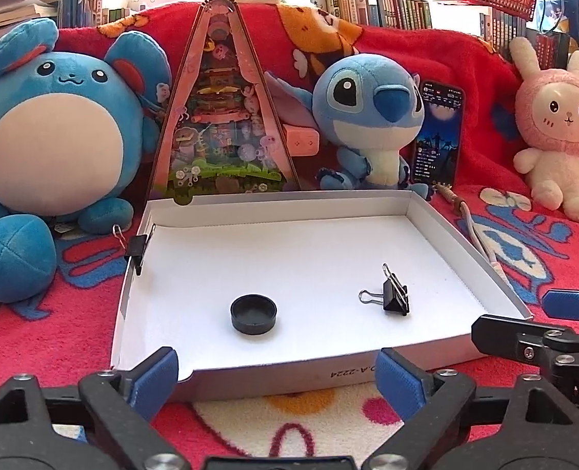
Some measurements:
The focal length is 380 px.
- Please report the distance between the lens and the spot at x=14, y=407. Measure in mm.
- Roughly 71 millimeters
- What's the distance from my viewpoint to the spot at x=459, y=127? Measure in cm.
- Roughly 55 centimeters
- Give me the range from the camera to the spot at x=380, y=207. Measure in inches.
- Roughly 17 inches
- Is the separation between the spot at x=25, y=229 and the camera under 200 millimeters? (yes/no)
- No
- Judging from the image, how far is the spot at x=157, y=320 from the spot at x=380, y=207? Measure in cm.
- Roughly 28 centimeters
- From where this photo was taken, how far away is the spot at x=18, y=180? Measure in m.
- Roughly 0.30 meters
